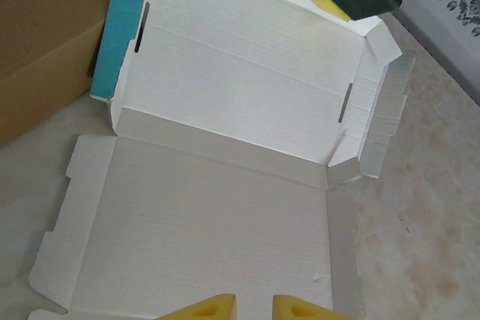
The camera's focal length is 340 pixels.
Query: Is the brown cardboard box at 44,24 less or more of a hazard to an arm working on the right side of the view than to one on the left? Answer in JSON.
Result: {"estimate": "less"}
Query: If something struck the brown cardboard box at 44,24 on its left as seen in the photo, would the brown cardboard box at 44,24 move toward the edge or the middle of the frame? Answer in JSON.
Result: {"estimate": "the middle"}
